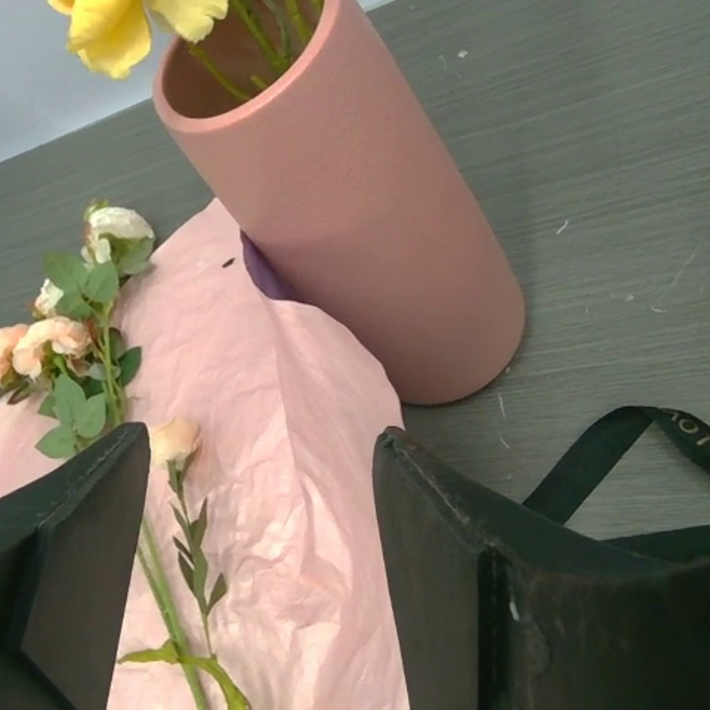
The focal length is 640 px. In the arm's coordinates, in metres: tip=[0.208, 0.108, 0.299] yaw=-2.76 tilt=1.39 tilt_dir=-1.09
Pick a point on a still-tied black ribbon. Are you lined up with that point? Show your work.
Still-tied black ribbon: pixel (601, 435)
Where the gripper would land if it went straight down: (510, 595)
Error right in the picture ~ 0.067 m
Error up in the picture ~ 0.085 m
Picture right, in the arm's axes = (cos(yaw), sin(yaw)) = (cos(-2.76), sin(-2.76)) = (-0.928, -0.372)
Picture up, in the arm's axes = (-sin(yaw), cos(yaw)) = (0.372, -0.928)
Move = error right * picture right + error up * picture up = 0.067 * (-0.928, -0.372) + 0.085 * (0.372, -0.928) = (-0.031, -0.104) m
Goal = tip + move = (0.208, 0.108) + (-0.031, -0.104) = (0.177, 0.004) m
Distance to move = sqrt((-0.031)**2 + (-0.104)**2) = 0.109 m
Lined up (within 0.02 m)? 0.109 >= 0.02, so no
